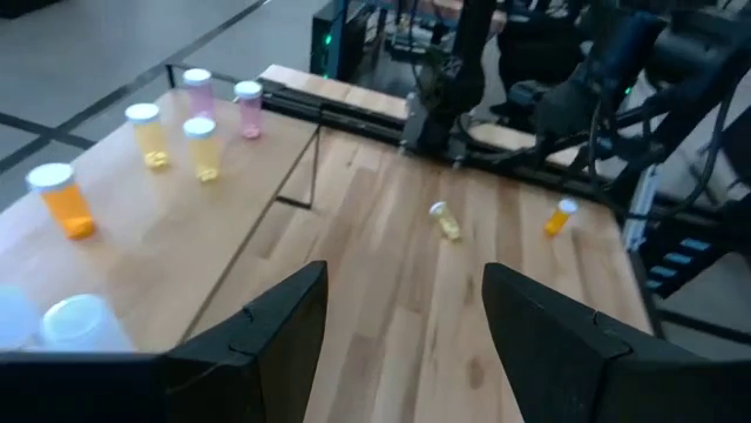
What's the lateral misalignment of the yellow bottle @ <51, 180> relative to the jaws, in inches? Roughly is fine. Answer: Left by 10 in.
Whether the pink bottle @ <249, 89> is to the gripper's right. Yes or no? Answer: No.
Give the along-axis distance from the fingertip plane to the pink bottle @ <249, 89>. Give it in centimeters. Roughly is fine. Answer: About 33 cm.
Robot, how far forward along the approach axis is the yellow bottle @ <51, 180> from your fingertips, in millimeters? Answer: About 169 mm.
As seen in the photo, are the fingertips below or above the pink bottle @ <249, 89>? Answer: Below.
